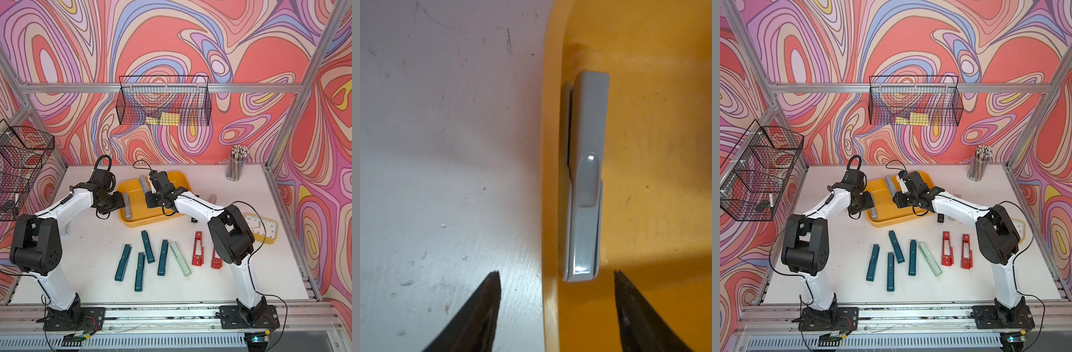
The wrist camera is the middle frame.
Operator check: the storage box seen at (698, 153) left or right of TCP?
right

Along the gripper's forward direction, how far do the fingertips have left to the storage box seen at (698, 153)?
about 11.9 centimetres

